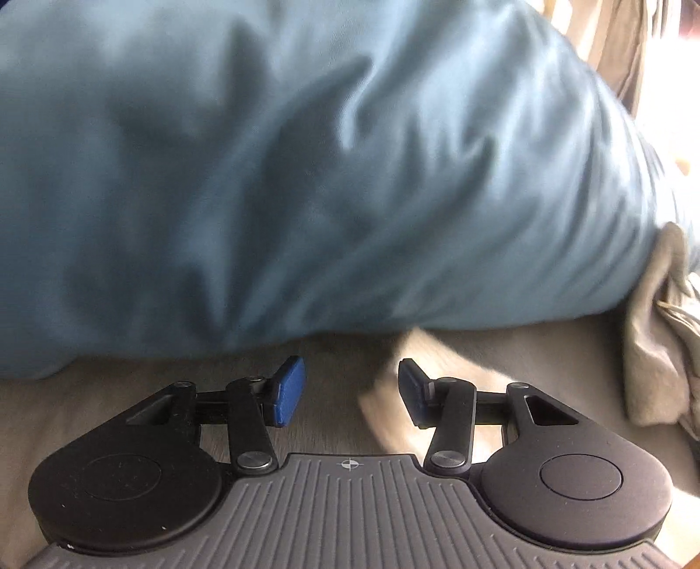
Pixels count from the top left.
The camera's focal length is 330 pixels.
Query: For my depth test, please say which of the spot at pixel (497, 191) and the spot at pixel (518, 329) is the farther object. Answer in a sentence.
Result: Comparing how far the spot at pixel (497, 191) and the spot at pixel (518, 329) are from the camera, the farther is the spot at pixel (518, 329).
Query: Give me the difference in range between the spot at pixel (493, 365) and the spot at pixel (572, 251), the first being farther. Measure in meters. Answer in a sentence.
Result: The camera's distance to the spot at pixel (493, 365) is greater than its distance to the spot at pixel (572, 251) by 0.069 m.
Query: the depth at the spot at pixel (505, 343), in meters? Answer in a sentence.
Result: The estimated depth of the spot at pixel (505, 343) from the camera is 0.243 m.
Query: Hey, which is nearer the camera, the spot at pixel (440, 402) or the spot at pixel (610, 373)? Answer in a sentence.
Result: Of the spot at pixel (440, 402) and the spot at pixel (610, 373), the camera is closer to the spot at pixel (440, 402).
